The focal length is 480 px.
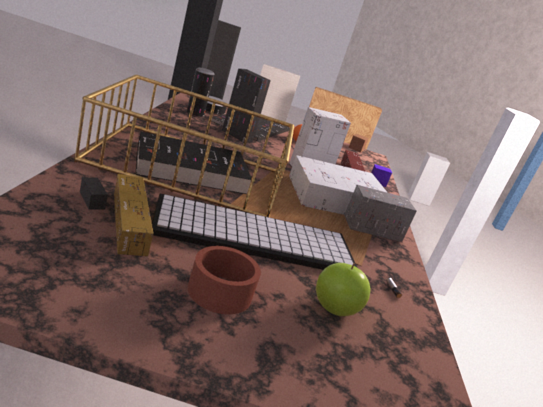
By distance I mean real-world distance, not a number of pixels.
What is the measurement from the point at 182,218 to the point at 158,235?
6.1 cm

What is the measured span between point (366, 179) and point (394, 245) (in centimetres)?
21.3

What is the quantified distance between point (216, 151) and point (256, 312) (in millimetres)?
511

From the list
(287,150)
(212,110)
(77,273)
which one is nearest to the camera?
(77,273)

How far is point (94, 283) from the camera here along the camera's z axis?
2.026ft

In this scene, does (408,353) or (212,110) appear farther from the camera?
(212,110)

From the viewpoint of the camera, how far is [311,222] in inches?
38.56

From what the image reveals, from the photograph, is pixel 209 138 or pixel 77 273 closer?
pixel 77 273

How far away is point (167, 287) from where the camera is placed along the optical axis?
0.653 meters

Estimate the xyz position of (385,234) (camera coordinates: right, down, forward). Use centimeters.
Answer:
(24.1, 6.5, 101.4)

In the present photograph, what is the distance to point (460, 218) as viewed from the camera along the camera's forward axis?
2.348m

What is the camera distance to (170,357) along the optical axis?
0.543m

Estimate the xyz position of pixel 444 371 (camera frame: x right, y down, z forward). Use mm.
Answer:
(241, 234, 669)

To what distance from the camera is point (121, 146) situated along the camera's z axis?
3.428 ft

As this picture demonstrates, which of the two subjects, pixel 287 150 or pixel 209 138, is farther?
pixel 287 150

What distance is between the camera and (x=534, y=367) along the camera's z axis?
2.154 meters

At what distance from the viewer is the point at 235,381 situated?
0.539 meters

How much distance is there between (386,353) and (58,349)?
1.376 feet

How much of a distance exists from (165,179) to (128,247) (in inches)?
11.39

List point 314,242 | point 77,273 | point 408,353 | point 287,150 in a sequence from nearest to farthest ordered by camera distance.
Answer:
point 77,273 < point 408,353 < point 314,242 < point 287,150

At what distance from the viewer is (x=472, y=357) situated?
2082 millimetres

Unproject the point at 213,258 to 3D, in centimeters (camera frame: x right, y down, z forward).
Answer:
(-8.4, 7.9, 69.1)

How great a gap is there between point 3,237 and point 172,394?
323 millimetres
